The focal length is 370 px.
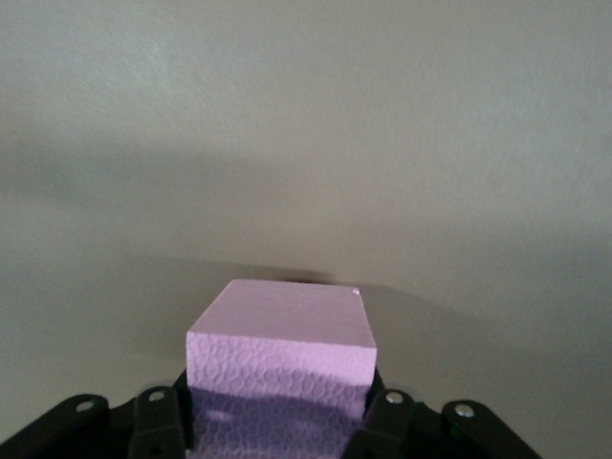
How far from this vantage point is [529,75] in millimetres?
174

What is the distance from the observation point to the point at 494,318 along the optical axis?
7.90 inches

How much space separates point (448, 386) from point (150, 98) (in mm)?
228

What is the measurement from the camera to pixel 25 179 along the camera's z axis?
210 millimetres

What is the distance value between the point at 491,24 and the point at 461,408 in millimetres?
167

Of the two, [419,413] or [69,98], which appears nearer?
[419,413]

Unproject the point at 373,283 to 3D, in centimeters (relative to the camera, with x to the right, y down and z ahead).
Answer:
(3.5, 2.7, 20.3)

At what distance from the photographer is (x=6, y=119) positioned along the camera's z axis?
20.4 centimetres

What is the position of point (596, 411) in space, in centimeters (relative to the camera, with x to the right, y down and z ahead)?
(16.1, 10.0, 20.7)

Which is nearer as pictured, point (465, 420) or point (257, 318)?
point (465, 420)

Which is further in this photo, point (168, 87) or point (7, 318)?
point (7, 318)

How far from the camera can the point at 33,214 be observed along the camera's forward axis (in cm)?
21.4

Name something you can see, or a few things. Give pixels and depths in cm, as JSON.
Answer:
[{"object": "pink block", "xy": [281, 339], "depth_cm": 11.2}]

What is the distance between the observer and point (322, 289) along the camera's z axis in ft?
0.538

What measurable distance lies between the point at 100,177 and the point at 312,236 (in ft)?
0.402

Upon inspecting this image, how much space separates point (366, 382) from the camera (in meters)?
0.121

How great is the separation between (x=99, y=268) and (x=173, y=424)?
6.09 inches

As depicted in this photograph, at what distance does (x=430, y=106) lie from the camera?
18.1cm
